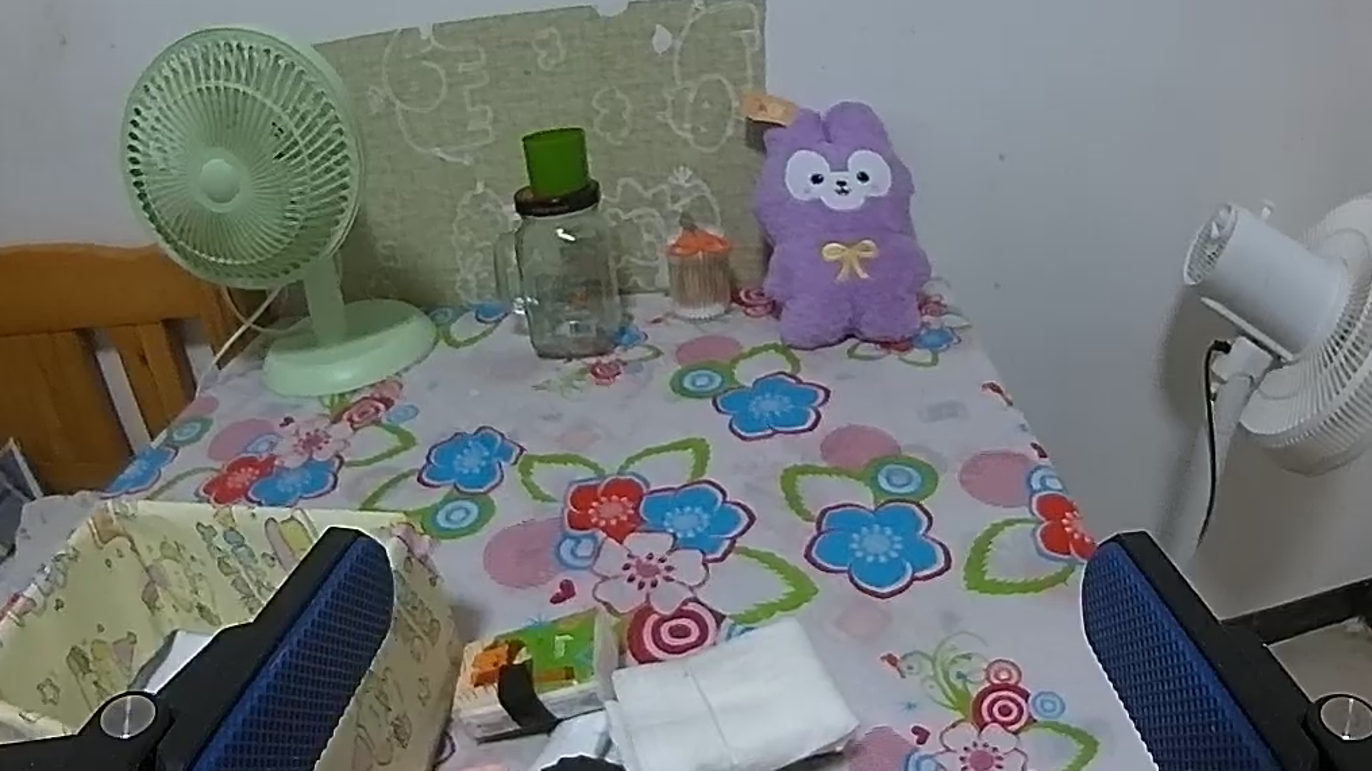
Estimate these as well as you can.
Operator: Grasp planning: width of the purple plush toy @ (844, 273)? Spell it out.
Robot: twelve centimetres
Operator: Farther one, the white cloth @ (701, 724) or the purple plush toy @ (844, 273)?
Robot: the purple plush toy
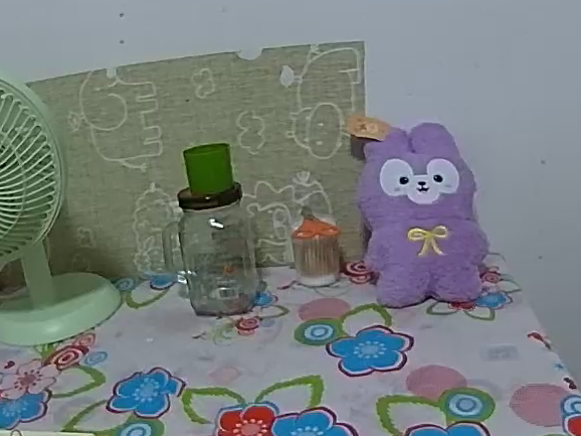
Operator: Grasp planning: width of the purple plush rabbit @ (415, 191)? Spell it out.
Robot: twelve centimetres
